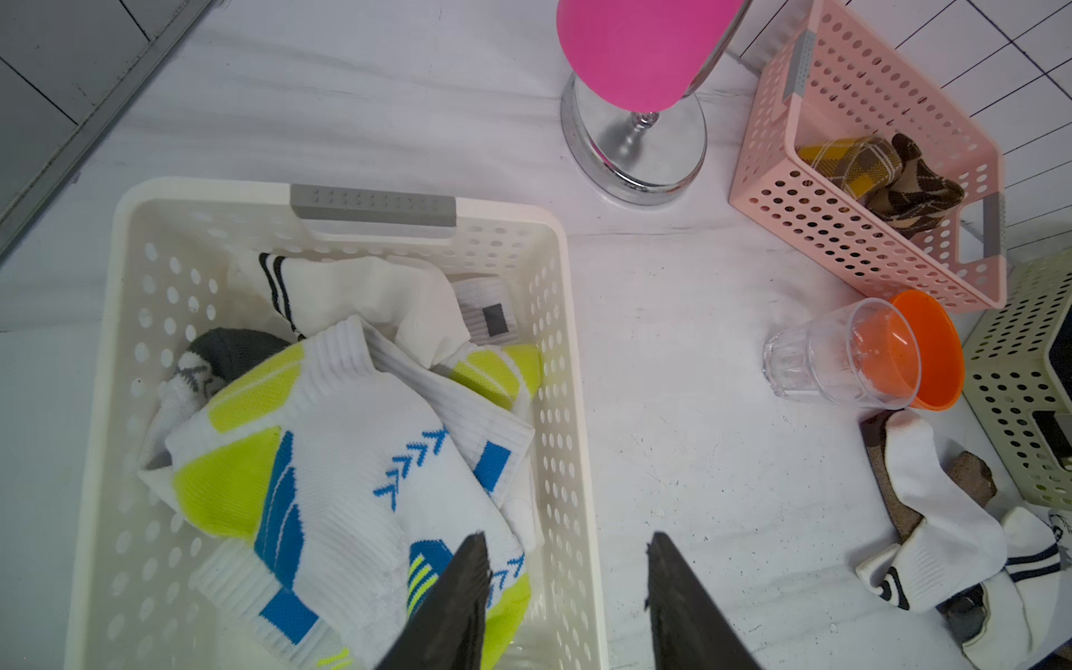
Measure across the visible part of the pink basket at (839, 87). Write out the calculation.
Physical span ≈ 22.7 cm
Edges: (829, 269), (945, 97)
Apparent span = √((945 − 829)² + (269 − 97)²) = 207 px
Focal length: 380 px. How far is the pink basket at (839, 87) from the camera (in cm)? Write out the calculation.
Depth = focal length × physical span / apparent span = 380 × 22.7 / 207 = 41.7 cm
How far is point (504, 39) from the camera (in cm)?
33.0
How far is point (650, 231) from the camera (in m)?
0.35
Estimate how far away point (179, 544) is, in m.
0.18
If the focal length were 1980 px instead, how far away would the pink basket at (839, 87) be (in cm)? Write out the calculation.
Depth = focal length × physical span / apparent span = 1980 × 22.7 / 207 = 217.1 cm
